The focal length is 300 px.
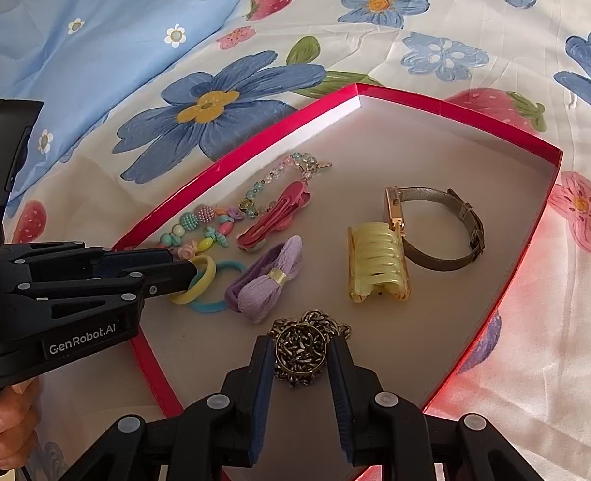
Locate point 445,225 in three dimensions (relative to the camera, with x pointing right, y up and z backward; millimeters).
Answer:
(90, 10, -162)

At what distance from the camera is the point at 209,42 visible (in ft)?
1.546

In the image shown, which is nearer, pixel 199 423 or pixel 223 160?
pixel 199 423

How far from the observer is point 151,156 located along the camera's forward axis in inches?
11.92

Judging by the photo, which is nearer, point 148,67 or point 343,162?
point 343,162

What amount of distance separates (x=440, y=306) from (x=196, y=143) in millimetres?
274

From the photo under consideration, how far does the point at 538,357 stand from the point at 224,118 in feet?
1.140

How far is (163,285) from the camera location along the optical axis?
6.03 inches

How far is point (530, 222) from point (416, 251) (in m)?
0.087

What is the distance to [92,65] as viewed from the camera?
1.280 feet

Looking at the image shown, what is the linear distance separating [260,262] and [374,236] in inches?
2.57

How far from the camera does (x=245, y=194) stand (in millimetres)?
227

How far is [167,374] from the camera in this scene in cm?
14.4

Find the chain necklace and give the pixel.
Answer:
(302, 353)

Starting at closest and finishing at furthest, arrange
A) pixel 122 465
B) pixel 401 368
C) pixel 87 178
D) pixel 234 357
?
pixel 122 465 → pixel 401 368 → pixel 234 357 → pixel 87 178

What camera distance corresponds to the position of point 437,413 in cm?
10.0

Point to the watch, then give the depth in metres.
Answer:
[436, 226], 0.164 metres

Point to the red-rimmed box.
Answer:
[528, 236]

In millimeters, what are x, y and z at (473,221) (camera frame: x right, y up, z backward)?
(102, 13, -150)

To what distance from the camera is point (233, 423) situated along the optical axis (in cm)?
6.9
